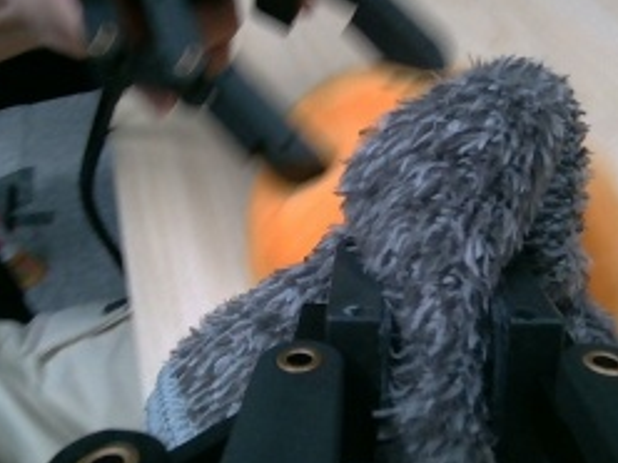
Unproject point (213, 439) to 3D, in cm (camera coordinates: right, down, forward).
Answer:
(-1.2, 2.6, 6.8)

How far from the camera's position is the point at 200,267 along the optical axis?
0.267 m

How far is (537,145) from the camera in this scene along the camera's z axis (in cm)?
8.1

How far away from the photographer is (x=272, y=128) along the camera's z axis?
15.3cm

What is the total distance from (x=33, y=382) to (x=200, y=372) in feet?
1.042

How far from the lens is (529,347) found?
0.224 feet

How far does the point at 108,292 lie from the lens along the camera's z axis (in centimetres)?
120.6

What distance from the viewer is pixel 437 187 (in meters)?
0.080

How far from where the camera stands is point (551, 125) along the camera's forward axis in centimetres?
8.3

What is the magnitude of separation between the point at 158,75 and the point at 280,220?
0.055 m

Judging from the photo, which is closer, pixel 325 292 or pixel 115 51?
pixel 325 292

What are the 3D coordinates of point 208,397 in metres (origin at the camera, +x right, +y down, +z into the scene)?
(-0.016, 0.027, 0.089)

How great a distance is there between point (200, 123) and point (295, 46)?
3.47 inches

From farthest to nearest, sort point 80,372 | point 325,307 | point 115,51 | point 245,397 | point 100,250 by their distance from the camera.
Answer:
point 100,250
point 80,372
point 115,51
point 325,307
point 245,397

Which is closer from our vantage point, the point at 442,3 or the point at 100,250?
the point at 442,3

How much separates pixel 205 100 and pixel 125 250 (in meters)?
0.149

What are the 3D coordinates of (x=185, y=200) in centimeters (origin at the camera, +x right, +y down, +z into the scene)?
(-6.5, -1.7, 29.8)

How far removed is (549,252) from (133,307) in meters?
0.214

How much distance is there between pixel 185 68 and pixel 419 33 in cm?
7.6

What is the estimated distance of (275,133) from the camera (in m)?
0.153

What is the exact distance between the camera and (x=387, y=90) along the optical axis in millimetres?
174

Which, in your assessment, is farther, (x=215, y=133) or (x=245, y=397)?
(x=215, y=133)

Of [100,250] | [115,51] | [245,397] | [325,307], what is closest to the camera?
[245,397]
